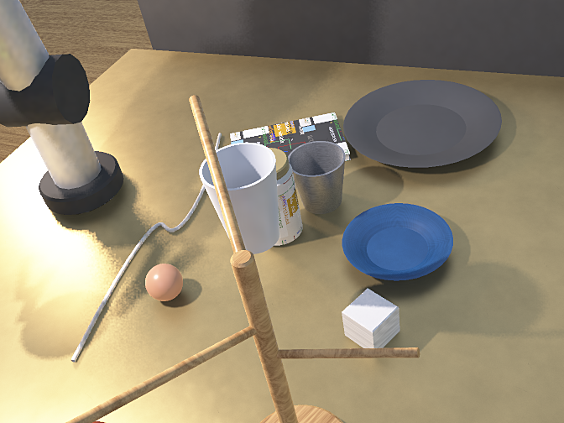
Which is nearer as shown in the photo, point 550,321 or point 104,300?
point 550,321

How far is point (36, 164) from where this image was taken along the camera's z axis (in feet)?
3.73

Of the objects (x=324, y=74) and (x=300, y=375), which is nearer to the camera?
(x=300, y=375)

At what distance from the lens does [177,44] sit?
1500mm

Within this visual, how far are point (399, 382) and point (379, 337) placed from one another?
0.175 ft

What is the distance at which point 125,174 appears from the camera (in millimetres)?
1070

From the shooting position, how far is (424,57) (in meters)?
1.26

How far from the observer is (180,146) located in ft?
3.64

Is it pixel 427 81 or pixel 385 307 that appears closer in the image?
pixel 385 307

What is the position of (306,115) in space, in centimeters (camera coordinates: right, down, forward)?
(4.5, -17.5, 112.0)

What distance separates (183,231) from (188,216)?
2.7 cm

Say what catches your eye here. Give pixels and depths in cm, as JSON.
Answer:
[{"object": "plate", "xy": [397, 242], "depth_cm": 84.2}, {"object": "cube", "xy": [371, 321], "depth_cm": 69.7}, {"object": "cup", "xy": [252, 197], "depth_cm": 61.4}, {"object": "ball", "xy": [164, 282], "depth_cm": 80.0}]

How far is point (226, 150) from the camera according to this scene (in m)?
0.66

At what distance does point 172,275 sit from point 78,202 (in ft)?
0.90

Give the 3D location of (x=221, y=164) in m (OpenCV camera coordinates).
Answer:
(-0.065, -0.050, 0.665)

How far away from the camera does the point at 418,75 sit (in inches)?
45.76

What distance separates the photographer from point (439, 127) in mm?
1024

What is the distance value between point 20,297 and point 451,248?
1.976 feet
